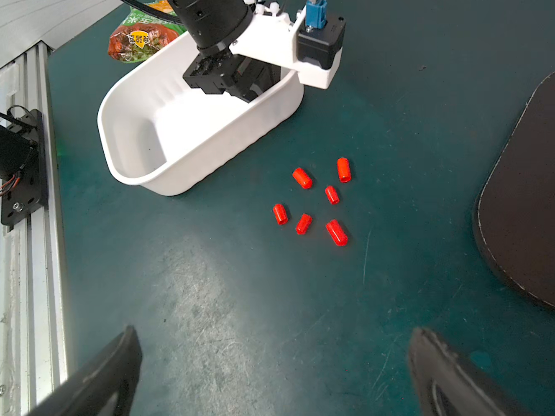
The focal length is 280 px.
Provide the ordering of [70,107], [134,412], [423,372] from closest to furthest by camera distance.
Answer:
1. [423,372]
2. [134,412]
3. [70,107]

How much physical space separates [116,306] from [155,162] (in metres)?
0.174

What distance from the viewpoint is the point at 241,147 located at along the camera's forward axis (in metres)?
0.342

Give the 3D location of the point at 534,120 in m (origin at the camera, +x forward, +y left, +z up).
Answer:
(0.260, -0.235, 0.075)

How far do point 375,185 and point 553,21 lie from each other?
0.892 feet

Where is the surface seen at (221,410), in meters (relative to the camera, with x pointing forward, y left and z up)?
(0.259, 0.050, -0.166)

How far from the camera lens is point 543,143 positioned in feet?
0.828

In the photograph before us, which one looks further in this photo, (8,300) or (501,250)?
(8,300)

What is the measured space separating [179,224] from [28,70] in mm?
546

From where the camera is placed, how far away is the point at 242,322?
0.281m

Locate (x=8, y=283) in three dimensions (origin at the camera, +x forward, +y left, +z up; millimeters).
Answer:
(370, 358, -92)

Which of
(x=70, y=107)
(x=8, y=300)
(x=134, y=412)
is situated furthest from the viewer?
(x=70, y=107)

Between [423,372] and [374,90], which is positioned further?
[374,90]

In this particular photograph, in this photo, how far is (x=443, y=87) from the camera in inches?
12.49

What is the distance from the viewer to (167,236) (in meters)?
0.336

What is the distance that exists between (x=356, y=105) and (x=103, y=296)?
14.38 inches

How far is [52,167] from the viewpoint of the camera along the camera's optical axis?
1.404 ft

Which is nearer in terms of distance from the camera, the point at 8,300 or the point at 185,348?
the point at 185,348

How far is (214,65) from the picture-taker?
263 millimetres

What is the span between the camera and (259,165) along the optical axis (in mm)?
339

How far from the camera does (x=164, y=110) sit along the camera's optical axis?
406 mm

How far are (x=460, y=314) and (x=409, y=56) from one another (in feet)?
0.907

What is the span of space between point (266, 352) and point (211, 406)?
2.60 inches
